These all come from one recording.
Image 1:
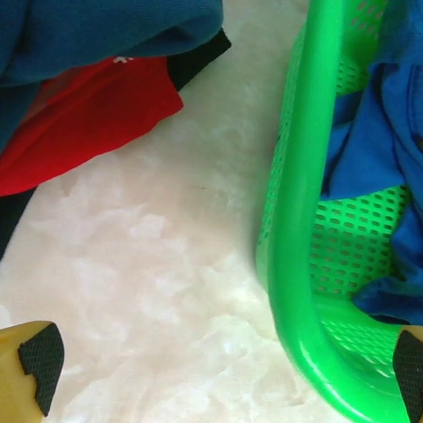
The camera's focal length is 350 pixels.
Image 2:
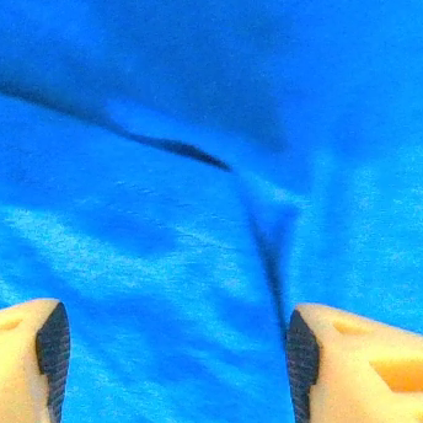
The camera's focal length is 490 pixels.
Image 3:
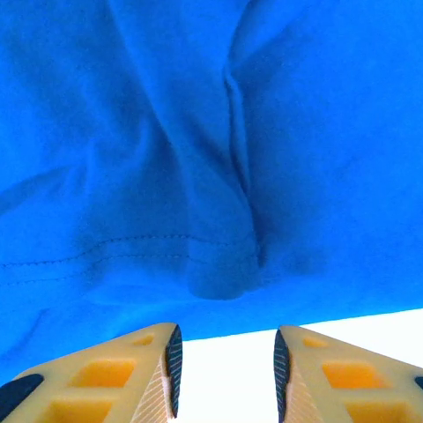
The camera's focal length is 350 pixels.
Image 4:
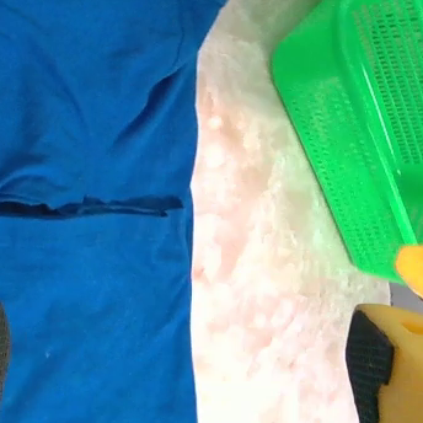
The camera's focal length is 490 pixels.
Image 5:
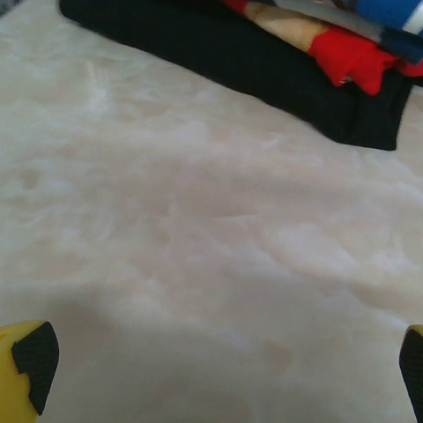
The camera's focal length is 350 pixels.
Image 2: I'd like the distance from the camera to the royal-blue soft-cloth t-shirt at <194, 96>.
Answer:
Estimated at 129 mm.
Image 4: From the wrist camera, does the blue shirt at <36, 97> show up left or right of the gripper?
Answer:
Left, judging by the image.
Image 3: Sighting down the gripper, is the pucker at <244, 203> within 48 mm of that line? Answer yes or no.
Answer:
Yes
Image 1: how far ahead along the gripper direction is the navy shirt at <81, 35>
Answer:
Approximately 54 mm.
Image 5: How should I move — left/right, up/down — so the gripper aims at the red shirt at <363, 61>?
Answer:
Needs 71 mm right and 65 mm up to point at the red shirt at <363, 61>.
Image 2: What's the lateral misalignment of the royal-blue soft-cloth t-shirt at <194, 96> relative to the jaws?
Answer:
Looks like 4 mm right.
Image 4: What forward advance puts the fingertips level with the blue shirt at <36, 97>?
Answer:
206 mm or so.
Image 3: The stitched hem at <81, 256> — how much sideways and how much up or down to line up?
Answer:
47 mm left and 11 mm up.
